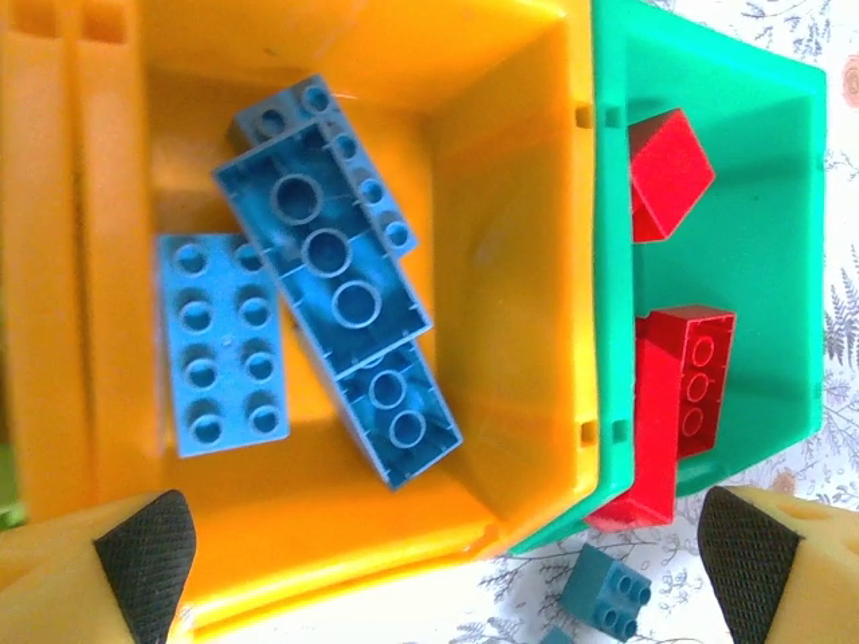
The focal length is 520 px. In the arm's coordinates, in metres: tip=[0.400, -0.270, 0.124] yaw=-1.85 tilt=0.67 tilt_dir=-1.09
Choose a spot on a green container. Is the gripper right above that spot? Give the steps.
Green container: at (765, 269)
Where the gripper would land: (297, 420)
Gap right in the image ≈ 0.182 m
Gap up in the image ≈ 0.054 m
Image right, in the arm's axes = (cos(yaw), sin(yaw)) = (cos(-1.85), sin(-1.85)) = (-0.276, -0.961)
Image up, in the arm's axes = (-sin(yaw), cos(yaw)) = (0.961, -0.276)
Move = gap right × image right + gap up × image up = 0.182 × (-0.276, -0.961) + 0.054 × (0.961, -0.276) = (0.002, -0.190) m
Target = tip + move = (0.400, -0.270) + (0.002, -0.190) = (0.402, -0.460) m
Distance to move = √(0.002² + (-0.190)²) = 0.190 m
Lined up (within 0.02 m)? 0.190 ≥ 0.02, so no
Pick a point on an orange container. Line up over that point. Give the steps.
Orange container: at (524, 269)
Where the gripper would land: (297, 420)
Gap right in the image ≈ 0.056 m
Gap up in the image ≈ 0.050 m
Image right, in the arm's axes = (cos(yaw), sin(yaw)) = (cos(-1.85), sin(-1.85)) = (-0.276, -0.961)
Image up, in the arm's axes = (-sin(yaw), cos(yaw)) = (0.961, -0.276)
Move = gap right × image right + gap up × image up = 0.056 × (-0.276, -0.961) + 0.050 × (0.961, -0.276) = (0.033, -0.068) m
Target = tip + move = (0.400, -0.270) + (0.033, -0.068) = (0.433, -0.338) m
Distance to move = √(0.033² + (-0.068)²) = 0.076 m
Already lined up (within 0.02 m)? 0.076 ≥ 0.02, so no
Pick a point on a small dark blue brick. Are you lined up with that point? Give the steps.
Small dark blue brick: at (607, 588)
Where the gripper would land: (297, 420)
Gap right in the image ≈ 0.137 m
Gap up in the image ≈ -0.090 m
Image right, in the arm's axes = (cos(yaw), sin(yaw)) = (cos(-1.85), sin(-1.85)) = (-0.276, -0.961)
Image up, in the arm's axes = (-sin(yaw), cos(yaw)) = (0.961, -0.276)
Move = gap right × image right + gap up × image up = 0.137 × (-0.276, -0.961) + (-0.090) × (0.961, -0.276) = (-0.124, -0.107) m
Target = tip + move = (0.400, -0.270) + (-0.124, -0.107) = (0.276, -0.377) m
Distance to move = √((-0.124)² + (-0.107)²) = 0.164 m
Lined up (within 0.02 m)? 0.164 ≥ 0.02, so no
